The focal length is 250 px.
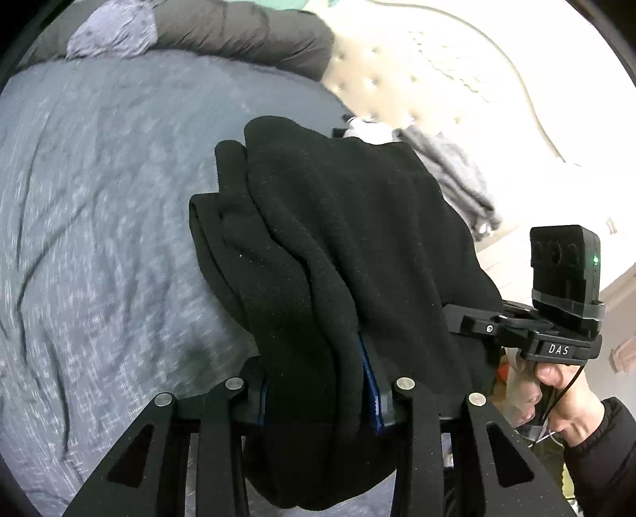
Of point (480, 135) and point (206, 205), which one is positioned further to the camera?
point (480, 135)

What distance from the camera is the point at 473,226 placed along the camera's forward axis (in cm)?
31.8

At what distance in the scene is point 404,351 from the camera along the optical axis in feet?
0.39

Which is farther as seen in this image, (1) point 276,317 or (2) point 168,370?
(2) point 168,370

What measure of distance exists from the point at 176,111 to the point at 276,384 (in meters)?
0.44

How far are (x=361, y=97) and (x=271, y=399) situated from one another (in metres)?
0.88

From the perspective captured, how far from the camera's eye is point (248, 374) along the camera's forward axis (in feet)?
0.27

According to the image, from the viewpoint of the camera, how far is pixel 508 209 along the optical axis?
50.8 cm

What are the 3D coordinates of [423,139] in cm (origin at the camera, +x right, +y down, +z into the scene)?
(19.1, -23.6, 37.0)

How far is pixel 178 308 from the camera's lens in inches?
7.70

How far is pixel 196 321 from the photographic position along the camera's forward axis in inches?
7.91

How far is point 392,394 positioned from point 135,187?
1.006 ft

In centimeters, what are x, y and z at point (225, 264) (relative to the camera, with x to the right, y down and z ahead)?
(-4.5, -0.2, 11.3)

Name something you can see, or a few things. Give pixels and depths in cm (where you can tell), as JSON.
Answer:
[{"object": "black fleece garment", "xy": [350, 254]}, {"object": "mottled grey-blue sheet", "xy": [99, 238]}, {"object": "tufted beige headboard", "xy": [378, 80], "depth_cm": 61.0}]

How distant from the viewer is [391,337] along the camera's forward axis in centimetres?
11.8

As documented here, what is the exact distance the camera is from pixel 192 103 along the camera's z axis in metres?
0.33

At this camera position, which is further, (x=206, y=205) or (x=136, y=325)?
(x=136, y=325)

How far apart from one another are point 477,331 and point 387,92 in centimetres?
77.9
